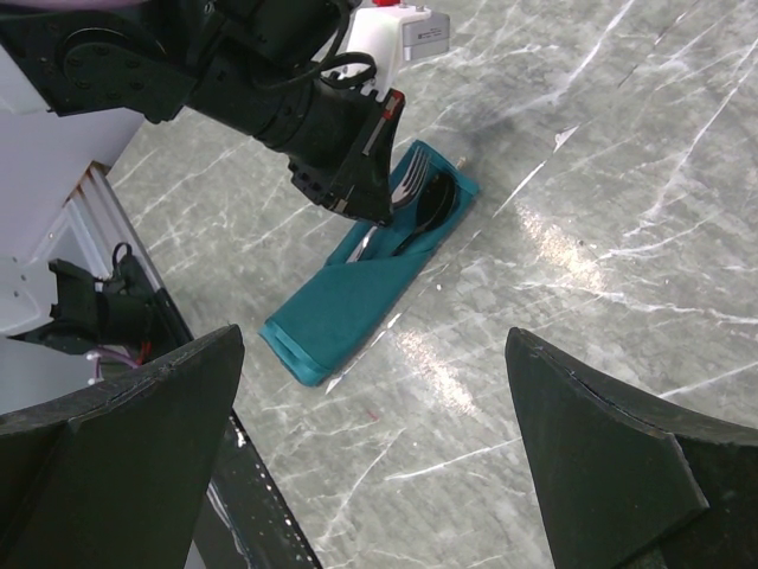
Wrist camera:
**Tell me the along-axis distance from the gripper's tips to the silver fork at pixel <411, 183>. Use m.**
The silver fork at pixel <411, 183>: 0.257 m.

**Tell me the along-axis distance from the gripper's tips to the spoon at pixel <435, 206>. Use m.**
The spoon at pixel <435, 206>: 0.232 m.

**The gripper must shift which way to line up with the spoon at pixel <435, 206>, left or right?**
Should be right.

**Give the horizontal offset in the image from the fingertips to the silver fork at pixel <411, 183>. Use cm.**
2.4 cm to the right or so.

